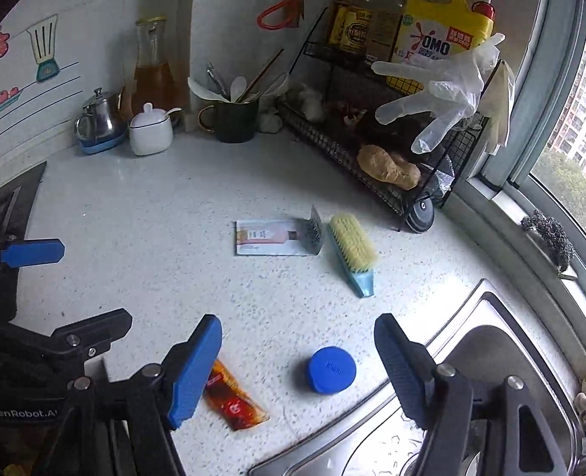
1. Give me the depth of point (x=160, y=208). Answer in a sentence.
Point (x=160, y=208) has a depth from the camera of 32.1 cm.
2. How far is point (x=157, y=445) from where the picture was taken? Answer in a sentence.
The range from the camera to point (x=157, y=445) is 4.0 cm.
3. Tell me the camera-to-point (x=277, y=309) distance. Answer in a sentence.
The camera is separated from point (x=277, y=309) by 24.9 cm.
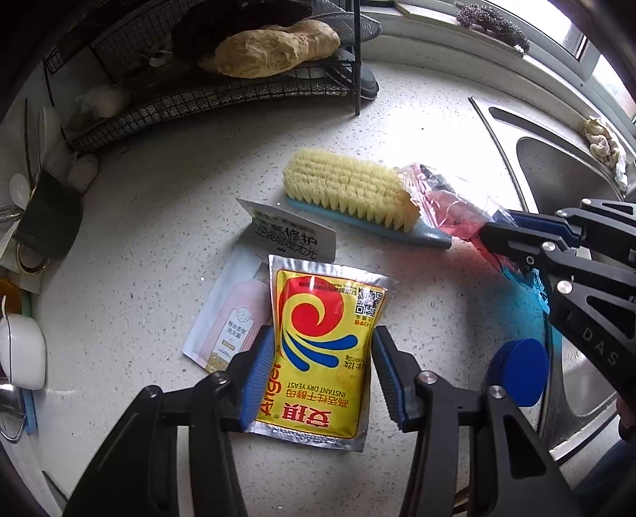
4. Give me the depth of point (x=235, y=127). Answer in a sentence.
Point (x=235, y=127) has a depth from the camera of 19.2 cm.
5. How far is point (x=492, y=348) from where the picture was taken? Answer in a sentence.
The range from the camera to point (x=492, y=348) is 12.2 cm.
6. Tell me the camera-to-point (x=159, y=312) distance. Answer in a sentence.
The camera is separated from point (x=159, y=312) by 14.1 cm.
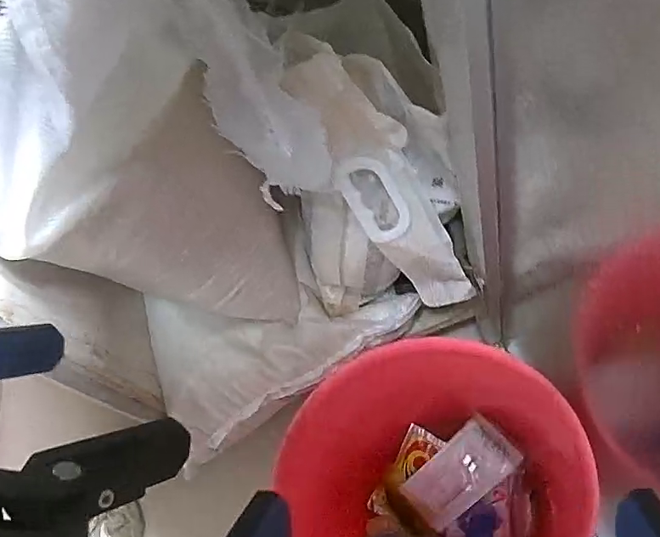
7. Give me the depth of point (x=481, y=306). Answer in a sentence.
Point (x=481, y=306) has a depth from the camera of 43.5 cm.
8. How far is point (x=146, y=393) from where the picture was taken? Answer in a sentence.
The range from the camera to point (x=146, y=393) is 47.3 cm.
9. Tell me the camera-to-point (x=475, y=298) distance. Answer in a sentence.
The camera is separated from point (x=475, y=298) by 43.1 cm.
